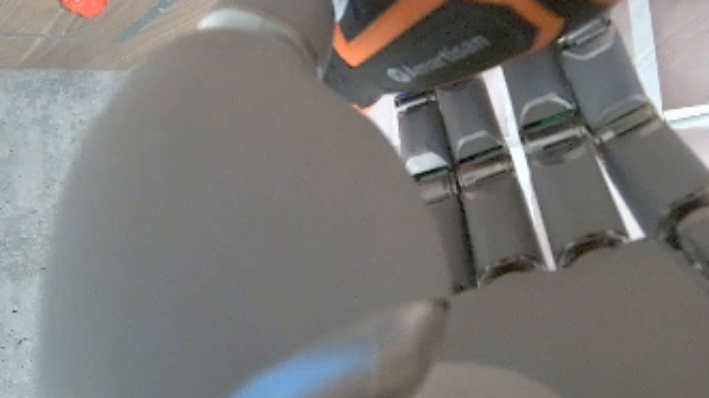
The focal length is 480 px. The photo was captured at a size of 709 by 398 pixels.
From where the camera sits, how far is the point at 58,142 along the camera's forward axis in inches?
34.32

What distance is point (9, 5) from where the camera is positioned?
0.531 metres

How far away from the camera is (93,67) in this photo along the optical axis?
34.18 inches

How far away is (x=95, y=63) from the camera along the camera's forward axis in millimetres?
836

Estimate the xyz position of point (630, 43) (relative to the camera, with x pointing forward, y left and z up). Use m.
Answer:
(0.409, -0.259, 0.133)

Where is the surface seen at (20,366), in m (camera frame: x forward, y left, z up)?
(0.859, 0.528, -0.242)

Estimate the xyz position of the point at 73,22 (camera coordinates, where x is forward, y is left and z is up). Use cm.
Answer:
(61.1, 33.9, 20.2)

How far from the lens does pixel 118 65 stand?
0.871 m

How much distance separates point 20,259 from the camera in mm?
850

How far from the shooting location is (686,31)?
1.218 ft

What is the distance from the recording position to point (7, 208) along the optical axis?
32.82 inches

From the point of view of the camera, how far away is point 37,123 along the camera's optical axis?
0.851 m
